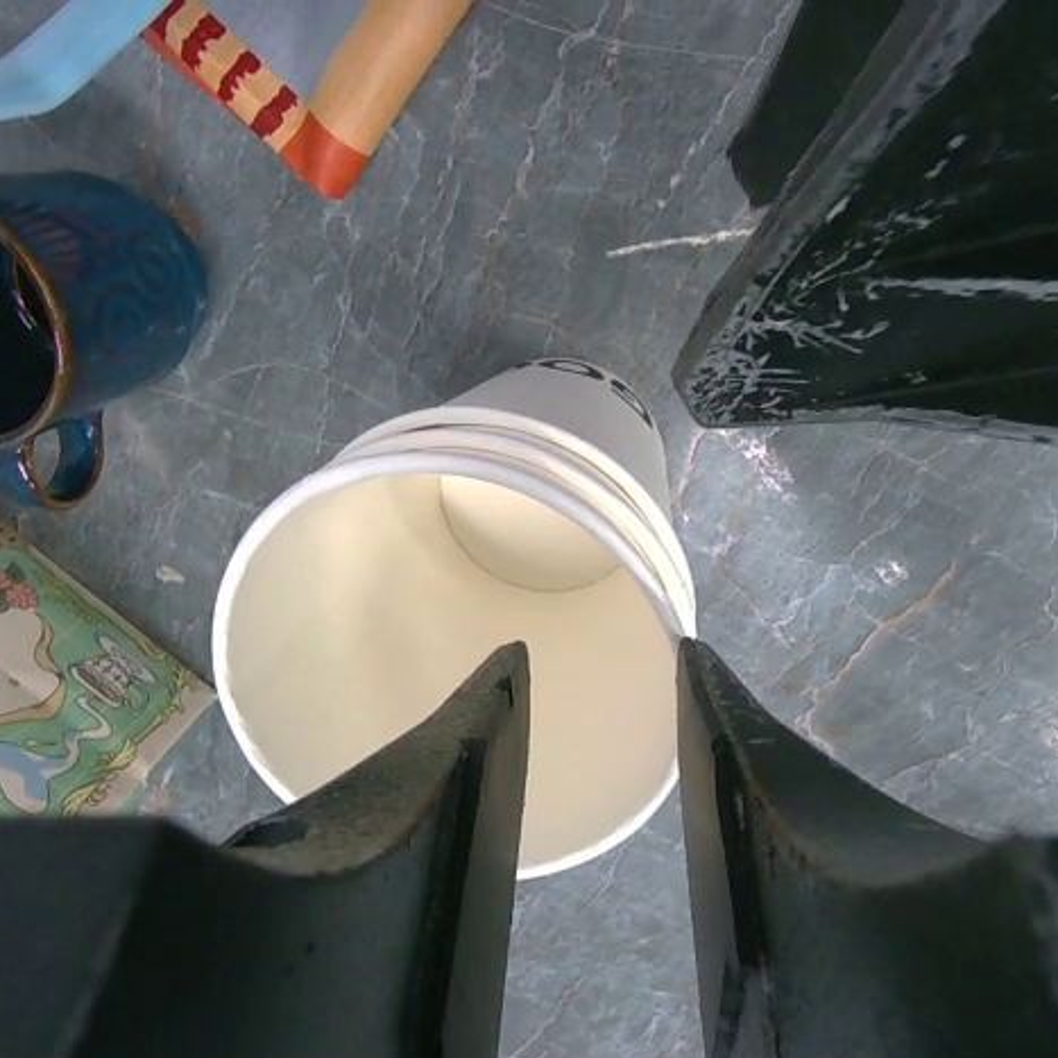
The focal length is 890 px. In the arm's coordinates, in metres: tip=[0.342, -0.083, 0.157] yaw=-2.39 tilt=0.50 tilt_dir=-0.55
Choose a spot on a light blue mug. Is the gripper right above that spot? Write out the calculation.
Light blue mug: at (21, 84)
Going straight down, the gripper lands at: (655, 485)
Gap right in the image: about -0.141 m
Gap up in the image: about 0.095 m
Image right, in the arm's axes = (cos(yaw), sin(yaw)) = (cos(-2.39), sin(-2.39)) = (-0.731, -0.683)
Image up, in the arm's axes = (-sin(yaw), cos(yaw)) = (0.683, -0.731)
Move = gap right * image right + gap up * image up = -0.141 * (-0.731, -0.683) + 0.095 * (0.683, -0.731) = (0.168, 0.027) m
Target = tip + move = (0.342, -0.083) + (0.168, 0.027) = (0.510, -0.056) m
Distance to move = sqrt(0.168^2 + 0.027^2) = 0.170 m
Lined up (within 0.02 m)? 0.170 >= 0.02, so no
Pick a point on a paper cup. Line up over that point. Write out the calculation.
Paper cup: at (499, 515)
Going straight down, the gripper lands at: (655, 485)
Gap right in the image: about -0.045 m
Gap up in the image: about -0.014 m
Image right, in the arm's axes = (cos(yaw), sin(yaw)) = (cos(-2.39), sin(-2.39)) = (-0.731, -0.683)
Image up, in the arm's axes = (-sin(yaw), cos(yaw)) = (0.683, -0.731)
Move = gap right * image right + gap up * image up = -0.045 * (-0.731, -0.683) + (-0.014) * (0.683, -0.731) = (0.023, 0.041) m
Target = tip + move = (0.342, -0.083) + (0.023, 0.041) = (0.365, -0.042) m
Distance to move = sqrt(0.023^2 + 0.041^2) = 0.047 m
Lined up already (within 0.02 m)? 0.047 >= 0.02, so no
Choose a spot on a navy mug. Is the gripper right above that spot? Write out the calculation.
Navy mug: at (82, 311)
Going straight down, the gripper lands at: (655, 485)
Gap right in the image: about -0.138 m
Gap up in the image: about 0.046 m
Image right, in the arm's axes = (cos(yaw), sin(yaw)) = (cos(-2.39), sin(-2.39)) = (-0.731, -0.683)
Image up, in the arm's axes = (-sin(yaw), cos(yaw)) = (0.683, -0.731)
Move = gap right * image right + gap up * image up = -0.138 * (-0.731, -0.683) + 0.046 * (0.683, -0.731) = (0.132, 0.061) m
Target = tip + move = (0.342, -0.083) + (0.132, 0.061) = (0.474, -0.022) m
Distance to move = sqrt(0.132^2 + 0.061^2) = 0.145 m
Lined up (within 0.02 m)? 0.145 >= 0.02, so no
